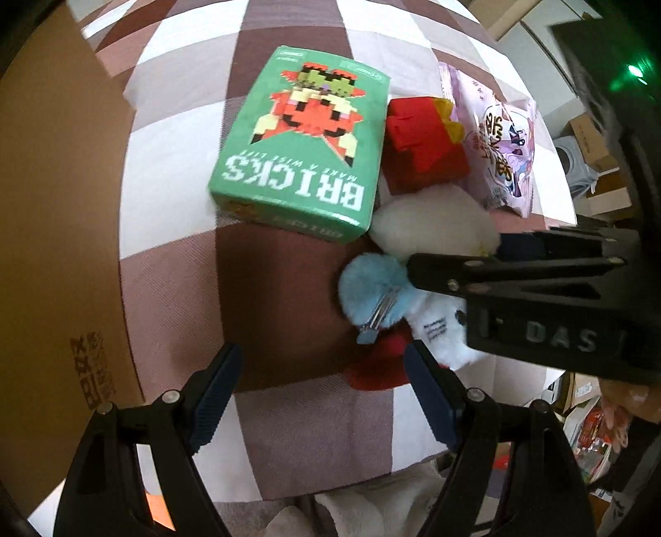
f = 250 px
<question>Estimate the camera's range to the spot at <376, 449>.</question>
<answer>~159 mm</answer>
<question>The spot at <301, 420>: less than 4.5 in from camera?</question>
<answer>No</answer>
